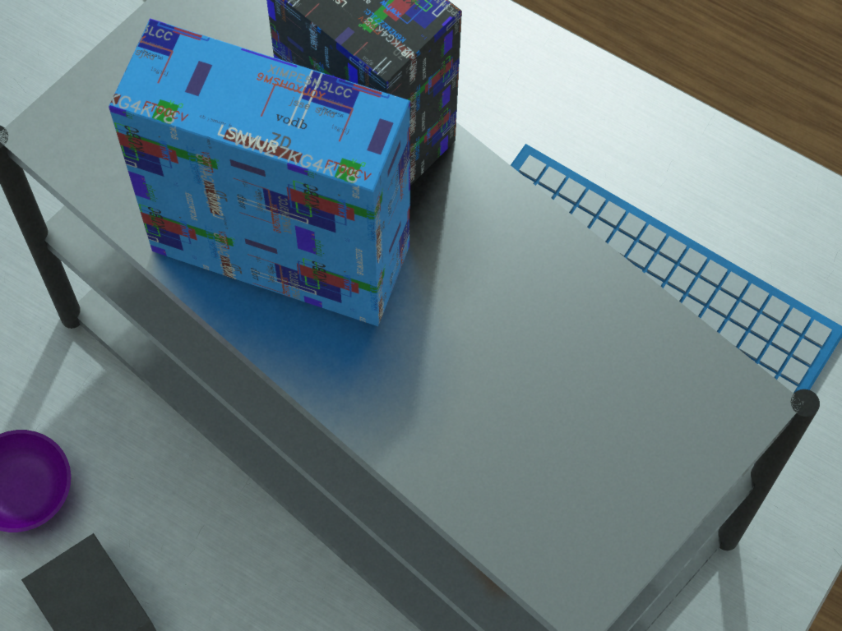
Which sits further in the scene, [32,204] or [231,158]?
[32,204]

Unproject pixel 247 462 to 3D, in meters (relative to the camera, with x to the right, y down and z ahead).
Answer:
(-0.133, 0.114, 1.492)

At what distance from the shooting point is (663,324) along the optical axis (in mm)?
1215

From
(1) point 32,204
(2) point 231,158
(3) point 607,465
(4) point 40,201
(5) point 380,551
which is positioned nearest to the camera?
(2) point 231,158

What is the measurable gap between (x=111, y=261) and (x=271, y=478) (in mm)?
218

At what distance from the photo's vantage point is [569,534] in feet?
3.817

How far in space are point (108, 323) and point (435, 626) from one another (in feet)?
1.163

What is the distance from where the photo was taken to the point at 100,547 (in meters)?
1.436

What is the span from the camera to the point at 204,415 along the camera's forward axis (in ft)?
4.942

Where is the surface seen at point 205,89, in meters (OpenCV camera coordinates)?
(-0.117, -0.123, 1.054)

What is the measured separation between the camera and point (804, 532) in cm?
149.1

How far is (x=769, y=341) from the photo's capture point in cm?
153.5

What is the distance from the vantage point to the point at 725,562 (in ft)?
4.863

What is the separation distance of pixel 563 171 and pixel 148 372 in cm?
37.5

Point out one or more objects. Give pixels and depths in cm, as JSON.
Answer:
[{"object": "box", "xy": [266, 169], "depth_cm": 105.3}]

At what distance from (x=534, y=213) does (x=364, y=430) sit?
0.182 m

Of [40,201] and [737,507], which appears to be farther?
[40,201]

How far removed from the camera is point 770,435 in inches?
46.76
